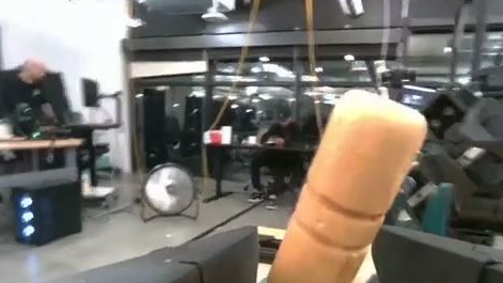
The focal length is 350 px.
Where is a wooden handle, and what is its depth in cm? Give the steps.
Location: (330, 257)
Opposite edges: (289, 224), (365, 256)
Size in pixels = √((365 - 289)² + (256 - 224)²) = 82 px
True size ≈ 2.1 cm
Depth = focal length · true size / size in pixels = 350 · 2.1 / 82 = 9.0 cm
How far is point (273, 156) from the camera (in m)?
4.571
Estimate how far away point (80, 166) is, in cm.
372.8
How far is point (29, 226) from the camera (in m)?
2.789
